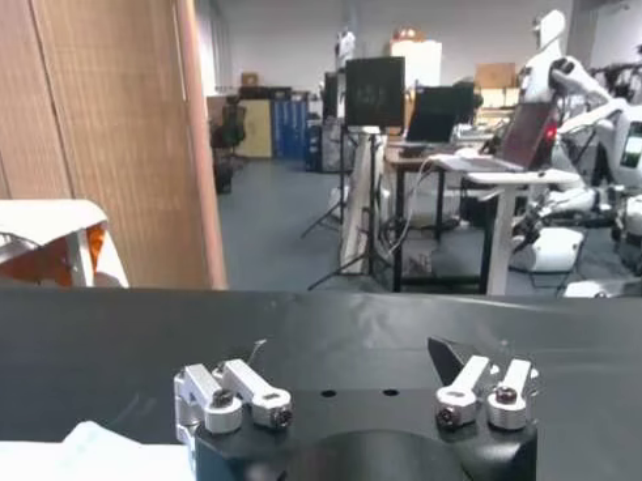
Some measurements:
What is the distance between the spot at (111,181) and the shirt near (54,455), measured point to point?
Answer: ~1.69 m
How far is the shirt near (54,455) from me, looking through this camera?
Answer: ~0.33 m
Tell me the distance from the camera to the spot at (245,281).
Answer: ~2.69 m
How much further from the lens than the spot at (366,181) is the spot at (621,24)?
Answer: ~3.78 m
need distance the spot at (572,314) to the spot at (366,181)
Answer: ~1.98 m
What depth would a depth sensor at the camera report for the spot at (572,314)?
Answer: ~0.52 m
